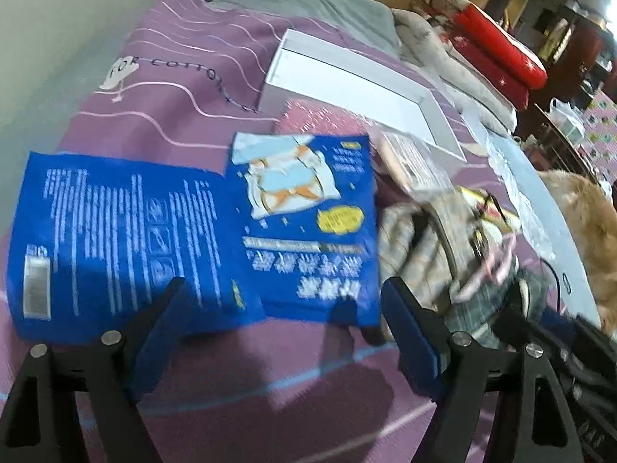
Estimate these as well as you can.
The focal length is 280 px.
Can you tell whether the blue steam eye mask packet at x=302, y=192 is broader than 6 cm? (yes/no) -> Yes
What's the depth to the purple striped bedspread at x=277, y=410? -> 10.7 cm
The blue steam eye mask packet at x=302, y=192 and the purple striped bedspread at x=277, y=410: distance? -> 12.2 cm
The blue steam eye mask packet at x=302, y=192 — depth? -> 17.0 cm
